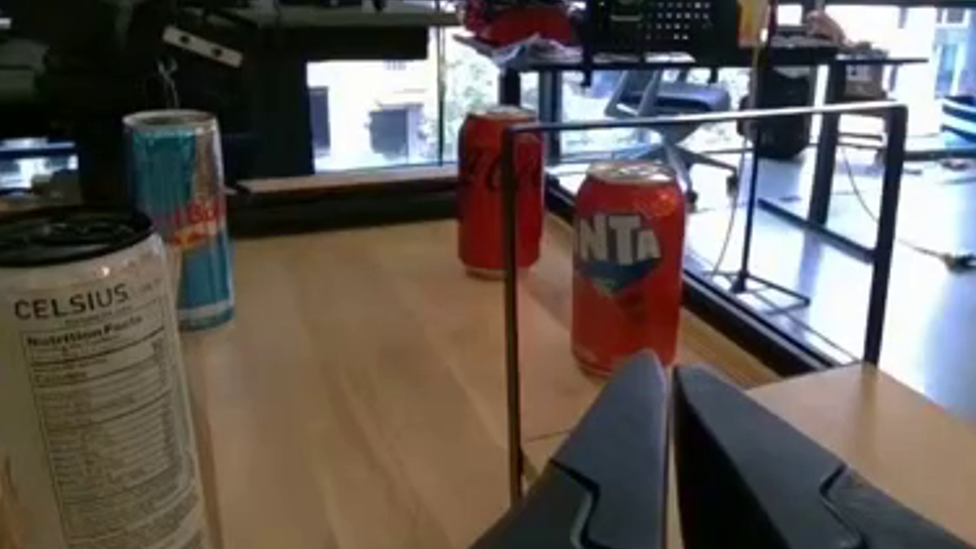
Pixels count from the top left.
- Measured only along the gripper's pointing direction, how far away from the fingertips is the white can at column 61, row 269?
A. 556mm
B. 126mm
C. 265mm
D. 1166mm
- B
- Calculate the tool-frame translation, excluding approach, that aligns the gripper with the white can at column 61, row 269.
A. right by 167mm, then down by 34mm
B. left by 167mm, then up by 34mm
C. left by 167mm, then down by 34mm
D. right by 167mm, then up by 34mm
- C
